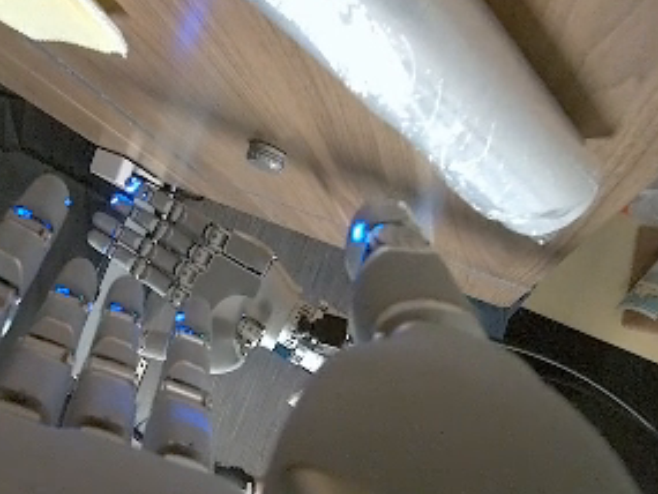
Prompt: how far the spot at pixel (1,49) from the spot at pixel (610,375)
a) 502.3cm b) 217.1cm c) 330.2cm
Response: b)

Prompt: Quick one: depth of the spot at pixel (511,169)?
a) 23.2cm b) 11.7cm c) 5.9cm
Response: a)

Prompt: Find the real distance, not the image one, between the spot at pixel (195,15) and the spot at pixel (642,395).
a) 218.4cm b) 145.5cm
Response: a)

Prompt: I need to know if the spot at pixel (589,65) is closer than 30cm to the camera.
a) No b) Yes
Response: b)

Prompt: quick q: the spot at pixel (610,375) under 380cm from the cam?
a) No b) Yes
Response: b)

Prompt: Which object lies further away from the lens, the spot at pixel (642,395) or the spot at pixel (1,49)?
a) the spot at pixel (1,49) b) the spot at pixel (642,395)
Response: b)

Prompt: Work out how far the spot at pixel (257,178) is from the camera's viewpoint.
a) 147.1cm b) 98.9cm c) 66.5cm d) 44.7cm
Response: c)

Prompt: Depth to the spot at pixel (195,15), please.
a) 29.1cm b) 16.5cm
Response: a)

